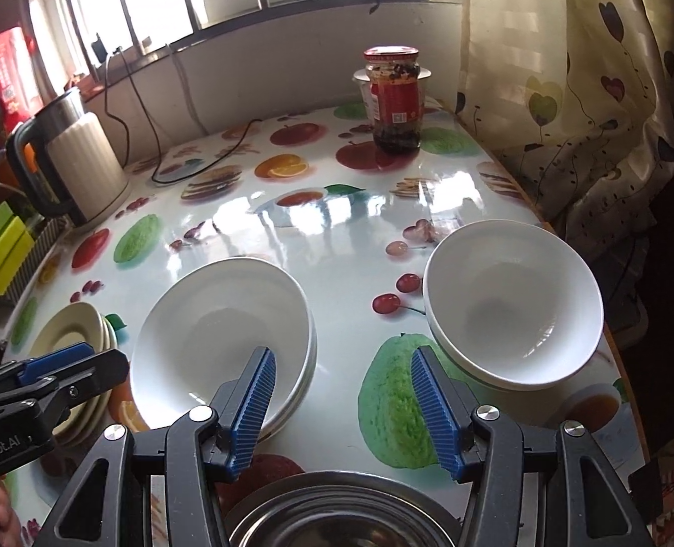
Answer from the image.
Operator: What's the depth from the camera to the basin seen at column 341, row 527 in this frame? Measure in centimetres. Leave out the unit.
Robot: 12
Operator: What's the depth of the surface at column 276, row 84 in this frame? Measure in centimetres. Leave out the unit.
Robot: 50
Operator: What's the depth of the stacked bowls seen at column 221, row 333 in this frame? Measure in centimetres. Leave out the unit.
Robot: 17
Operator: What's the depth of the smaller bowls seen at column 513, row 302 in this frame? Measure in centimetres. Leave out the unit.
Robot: 18
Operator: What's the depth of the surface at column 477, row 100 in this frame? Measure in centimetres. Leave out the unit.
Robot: 41
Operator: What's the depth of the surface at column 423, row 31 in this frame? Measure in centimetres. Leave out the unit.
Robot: 42
